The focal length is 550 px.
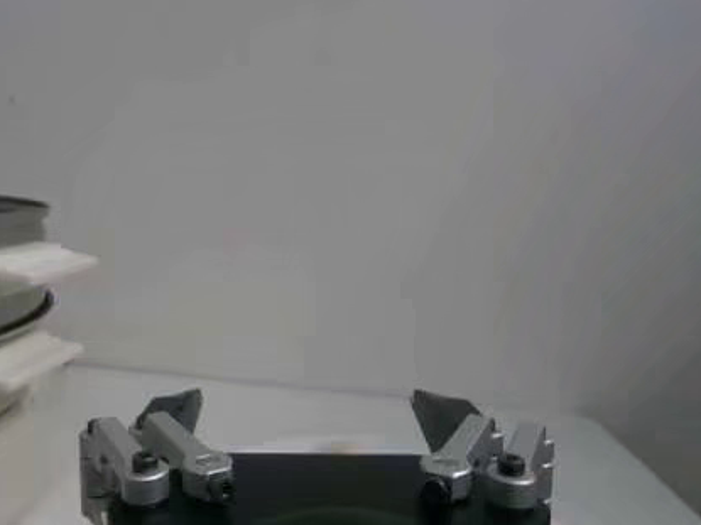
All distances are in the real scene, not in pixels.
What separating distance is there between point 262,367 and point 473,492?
21.17 inches

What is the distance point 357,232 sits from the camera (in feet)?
2.104

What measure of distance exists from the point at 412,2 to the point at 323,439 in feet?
1.526

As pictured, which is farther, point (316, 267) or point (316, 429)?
point (316, 267)

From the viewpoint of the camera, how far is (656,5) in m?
0.601

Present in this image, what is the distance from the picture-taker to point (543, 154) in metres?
0.624

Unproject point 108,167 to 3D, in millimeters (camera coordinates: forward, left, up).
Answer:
(637, 291, 114)

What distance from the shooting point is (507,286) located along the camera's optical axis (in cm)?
64.9

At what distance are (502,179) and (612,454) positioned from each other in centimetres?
30.3

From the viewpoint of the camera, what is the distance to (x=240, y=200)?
640 mm

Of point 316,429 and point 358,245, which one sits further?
point 358,245

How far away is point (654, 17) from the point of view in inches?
23.73

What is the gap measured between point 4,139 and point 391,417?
57.0 cm

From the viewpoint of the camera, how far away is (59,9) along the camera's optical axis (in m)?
0.614

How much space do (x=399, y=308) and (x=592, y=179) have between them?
9.75 inches

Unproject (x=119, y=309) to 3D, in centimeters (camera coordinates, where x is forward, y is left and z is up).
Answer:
(65.9, 28.9, -5.9)

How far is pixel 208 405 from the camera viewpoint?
597 millimetres

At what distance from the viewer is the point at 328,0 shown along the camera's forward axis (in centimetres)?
60.6

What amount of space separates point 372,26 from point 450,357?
382 millimetres

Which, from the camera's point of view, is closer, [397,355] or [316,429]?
[316,429]

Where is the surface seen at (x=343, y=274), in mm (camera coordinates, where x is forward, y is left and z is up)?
(649, 10, -14)
